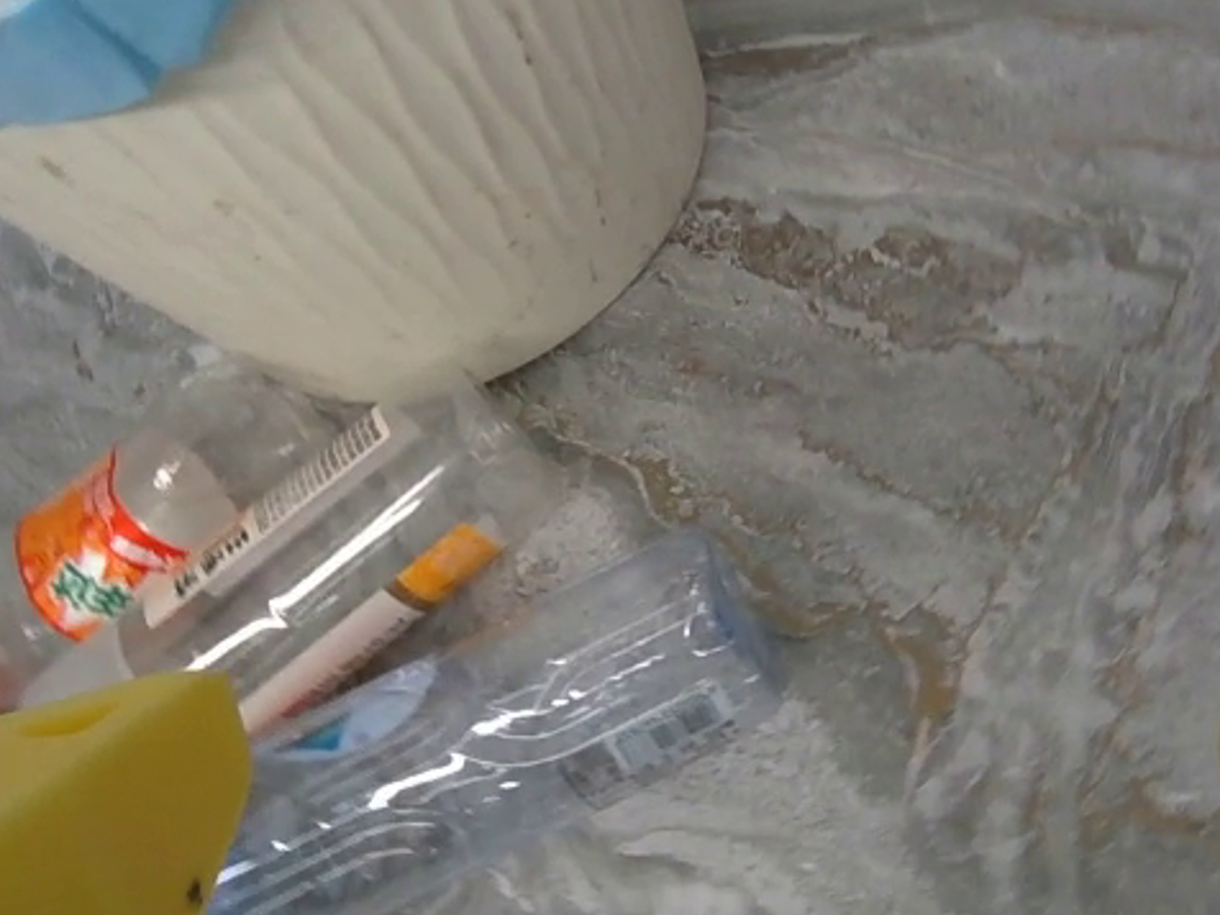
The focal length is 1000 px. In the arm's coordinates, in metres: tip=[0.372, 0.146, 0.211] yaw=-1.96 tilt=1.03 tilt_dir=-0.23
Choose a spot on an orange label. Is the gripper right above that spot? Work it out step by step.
Orange label: at (85, 554)
Where the gripper would land: (928, 868)
Gap right in the picture ≈ -0.234 m
Gap up in the picture ≈ 0.086 m
Picture right, in the arm's axes = (cos(yaw), sin(yaw)) = (cos(-1.96), sin(-1.96)) = (-0.379, -0.925)
Picture up, in the arm's axes = (-sin(yaw), cos(yaw)) = (0.925, -0.379)
Move = gap right × picture right + gap up × picture up = -0.234 × (-0.379, -0.925) + 0.086 × (0.925, -0.379) = (0.168, 0.184) m
Goal = tip + move = (0.372, 0.146) + (0.168, 0.184) = (0.540, 0.330) m
Length of the move = √(0.168² + 0.184²) = 0.249 m
Lined up (within 0.02 m)? 0.249 ≥ 0.02, so no
